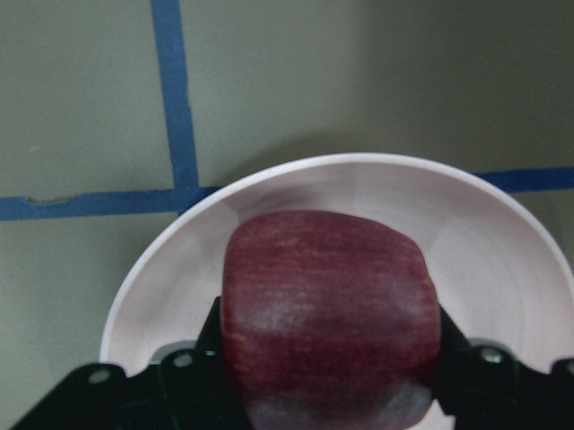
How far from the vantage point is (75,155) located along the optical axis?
161mm

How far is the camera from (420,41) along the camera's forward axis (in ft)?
0.505

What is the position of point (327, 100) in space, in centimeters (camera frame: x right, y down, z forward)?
(1.3, -4.3, 15.9)

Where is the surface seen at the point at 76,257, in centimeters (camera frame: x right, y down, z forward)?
(-9.1, 1.9, 17.5)

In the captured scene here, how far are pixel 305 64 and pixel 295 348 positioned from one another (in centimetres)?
10.0

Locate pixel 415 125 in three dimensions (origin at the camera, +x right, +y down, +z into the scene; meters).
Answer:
(0.048, -0.034, 0.165)

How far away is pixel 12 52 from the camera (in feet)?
0.482

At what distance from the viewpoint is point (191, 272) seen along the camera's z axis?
0.552ft

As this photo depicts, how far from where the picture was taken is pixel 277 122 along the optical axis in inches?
6.33

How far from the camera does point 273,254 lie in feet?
0.406

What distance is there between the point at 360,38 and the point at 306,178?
55 millimetres

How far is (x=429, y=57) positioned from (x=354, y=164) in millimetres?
52

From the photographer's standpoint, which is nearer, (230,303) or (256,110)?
(230,303)

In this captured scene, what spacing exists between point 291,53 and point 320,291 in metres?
0.088

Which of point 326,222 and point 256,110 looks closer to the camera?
point 326,222

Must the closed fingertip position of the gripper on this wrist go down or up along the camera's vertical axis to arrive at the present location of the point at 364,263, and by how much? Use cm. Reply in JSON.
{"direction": "up", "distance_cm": 2.4}

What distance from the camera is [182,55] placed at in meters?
0.151

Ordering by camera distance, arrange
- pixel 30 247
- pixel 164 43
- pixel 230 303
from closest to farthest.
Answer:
pixel 230 303 < pixel 164 43 < pixel 30 247

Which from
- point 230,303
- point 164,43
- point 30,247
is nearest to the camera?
point 230,303

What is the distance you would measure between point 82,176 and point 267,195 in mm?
75

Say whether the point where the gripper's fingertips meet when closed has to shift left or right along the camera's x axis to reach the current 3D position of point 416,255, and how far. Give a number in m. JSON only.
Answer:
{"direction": "right", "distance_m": 0.026}

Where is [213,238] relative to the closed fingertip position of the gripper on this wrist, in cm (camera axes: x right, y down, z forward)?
(-4.3, -2.9, 0.2)

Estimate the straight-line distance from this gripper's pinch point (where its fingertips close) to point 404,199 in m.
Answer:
0.054

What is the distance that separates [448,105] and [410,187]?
0.038 metres

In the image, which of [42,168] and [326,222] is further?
[42,168]

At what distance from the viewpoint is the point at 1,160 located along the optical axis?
16.0 centimetres

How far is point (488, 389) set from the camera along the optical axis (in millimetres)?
88
